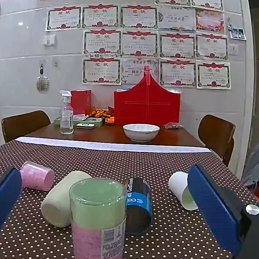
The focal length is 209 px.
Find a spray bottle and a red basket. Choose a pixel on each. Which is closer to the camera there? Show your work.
Spray bottle: at (66, 112), depth ~ 103.7 cm
Red basket: at (147, 102), depth ~ 125.6 cm
Comparison: 103.7 < 125.6
Closer: spray bottle
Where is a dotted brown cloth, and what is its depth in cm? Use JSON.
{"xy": [170, 254], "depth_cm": 25.2}
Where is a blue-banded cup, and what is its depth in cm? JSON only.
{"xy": [138, 205], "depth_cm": 30.6}
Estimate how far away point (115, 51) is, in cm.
144.9
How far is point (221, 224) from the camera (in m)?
0.07
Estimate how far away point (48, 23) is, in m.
1.49
